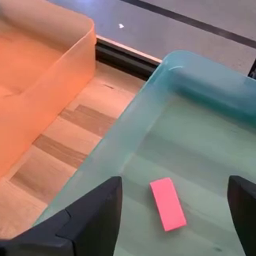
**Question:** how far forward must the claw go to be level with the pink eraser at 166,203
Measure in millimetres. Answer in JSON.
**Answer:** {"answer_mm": 111}

